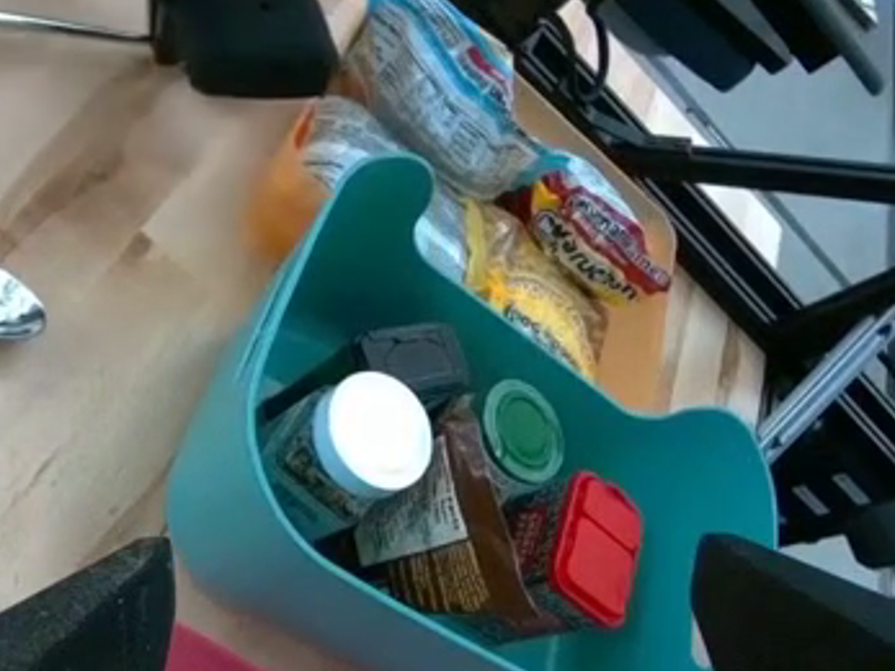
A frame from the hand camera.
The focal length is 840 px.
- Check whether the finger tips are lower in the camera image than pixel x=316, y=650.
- no
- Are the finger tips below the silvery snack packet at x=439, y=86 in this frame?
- yes
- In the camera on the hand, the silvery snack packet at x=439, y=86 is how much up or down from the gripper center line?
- 7.2 cm up
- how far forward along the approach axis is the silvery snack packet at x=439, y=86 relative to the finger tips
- around 36.4 cm
